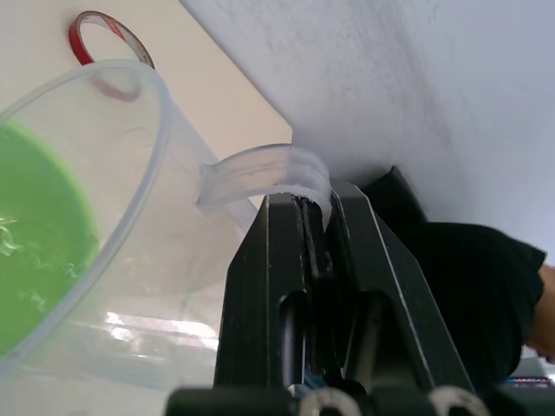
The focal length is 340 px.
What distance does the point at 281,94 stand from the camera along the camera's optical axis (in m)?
0.621

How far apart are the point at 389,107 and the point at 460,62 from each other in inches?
5.26

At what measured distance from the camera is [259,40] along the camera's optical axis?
1.788ft

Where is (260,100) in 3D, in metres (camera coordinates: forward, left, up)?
(0.648, 0.032, 0.201)

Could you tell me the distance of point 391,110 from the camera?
0.643 meters

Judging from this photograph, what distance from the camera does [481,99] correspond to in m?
0.613

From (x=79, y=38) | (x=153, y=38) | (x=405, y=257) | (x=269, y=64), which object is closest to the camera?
(x=405, y=257)

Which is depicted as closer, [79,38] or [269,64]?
[79,38]

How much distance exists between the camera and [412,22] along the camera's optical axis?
516 millimetres

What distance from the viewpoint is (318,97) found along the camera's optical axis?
62.4cm

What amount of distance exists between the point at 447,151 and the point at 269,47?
43.4cm

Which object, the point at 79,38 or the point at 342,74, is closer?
the point at 79,38

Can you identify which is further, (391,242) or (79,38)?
(79,38)

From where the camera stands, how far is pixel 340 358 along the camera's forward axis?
67 millimetres

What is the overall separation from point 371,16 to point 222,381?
57.3 cm

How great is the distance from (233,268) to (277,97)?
0.600 meters

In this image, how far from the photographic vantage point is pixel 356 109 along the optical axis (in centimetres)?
64.3

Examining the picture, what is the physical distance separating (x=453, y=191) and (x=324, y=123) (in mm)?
380

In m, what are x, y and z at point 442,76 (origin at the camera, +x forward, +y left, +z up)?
(0.583, -0.286, 0.223)

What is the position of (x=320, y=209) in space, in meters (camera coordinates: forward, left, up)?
(0.074, -0.009, -0.001)

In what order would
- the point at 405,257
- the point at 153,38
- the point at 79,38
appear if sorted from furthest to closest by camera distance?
the point at 153,38
the point at 79,38
the point at 405,257

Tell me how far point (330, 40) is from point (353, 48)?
40mm

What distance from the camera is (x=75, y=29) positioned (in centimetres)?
33.2
